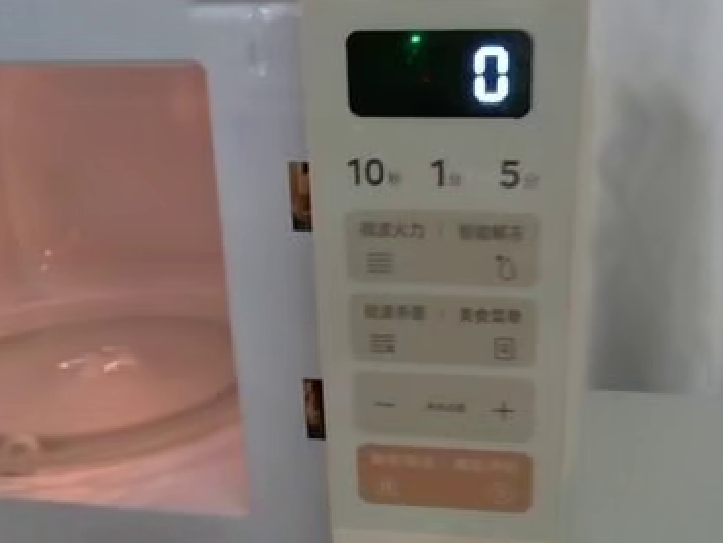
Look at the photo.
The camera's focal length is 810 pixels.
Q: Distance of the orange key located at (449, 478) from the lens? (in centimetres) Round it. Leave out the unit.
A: 27
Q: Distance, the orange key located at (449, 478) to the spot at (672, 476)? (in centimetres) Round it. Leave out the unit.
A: 21
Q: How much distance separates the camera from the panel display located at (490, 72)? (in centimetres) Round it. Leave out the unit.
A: 23
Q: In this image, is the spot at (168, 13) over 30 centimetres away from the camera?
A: no
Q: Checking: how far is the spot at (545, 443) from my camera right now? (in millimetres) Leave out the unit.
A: 258
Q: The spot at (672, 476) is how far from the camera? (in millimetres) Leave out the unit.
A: 423
